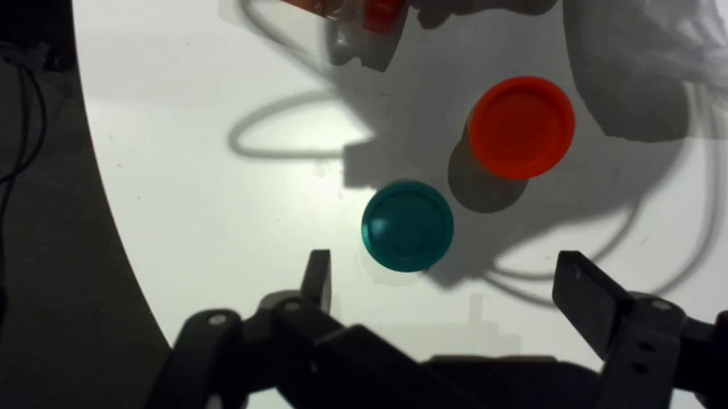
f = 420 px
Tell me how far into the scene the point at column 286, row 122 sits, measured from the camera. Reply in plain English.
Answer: I'd estimate 27.0 cm.
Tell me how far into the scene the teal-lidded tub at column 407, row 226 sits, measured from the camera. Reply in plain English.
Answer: I'd estimate 22.6 cm.
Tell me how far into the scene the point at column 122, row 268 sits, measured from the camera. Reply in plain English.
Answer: I'd estimate 120.9 cm.
